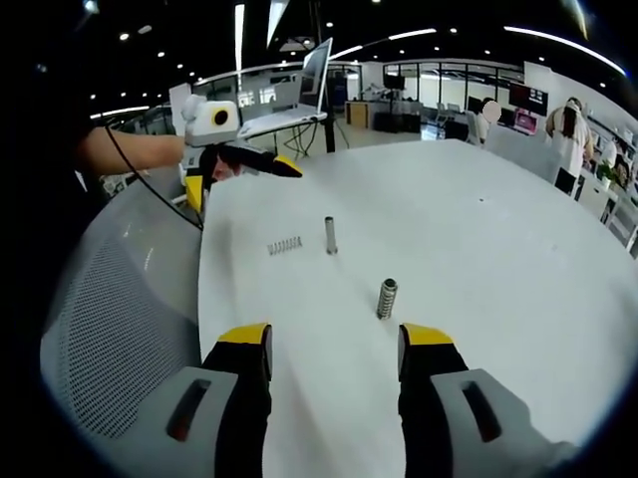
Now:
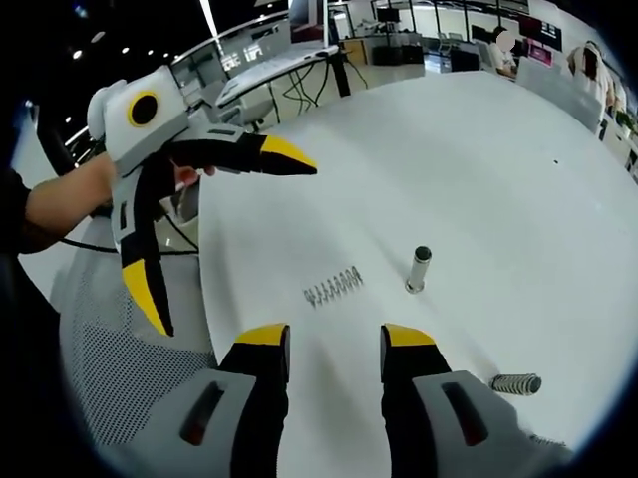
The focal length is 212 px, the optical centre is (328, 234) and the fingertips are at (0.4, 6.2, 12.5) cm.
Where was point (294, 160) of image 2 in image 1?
[292, 169]
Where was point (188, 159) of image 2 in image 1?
[227, 159]
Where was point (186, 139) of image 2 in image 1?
[232, 146]
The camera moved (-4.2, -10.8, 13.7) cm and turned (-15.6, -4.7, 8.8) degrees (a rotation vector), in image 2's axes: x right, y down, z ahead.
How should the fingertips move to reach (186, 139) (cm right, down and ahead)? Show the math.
In image 1: (232, 146)
Lens distortion: too large to triangulate
Estimated depth: about 13.3 cm
Right of the camera: about -11.7 cm
Down from the camera: about -7.9 cm
Offset = (right, down, depth) - fingertips = (-11.7, -7.9, 13.3) - (0.4, 6.2, 12.5) = (-12.1, -14.1, 0.8) cm
Would the fingertips close on that exact spot? no
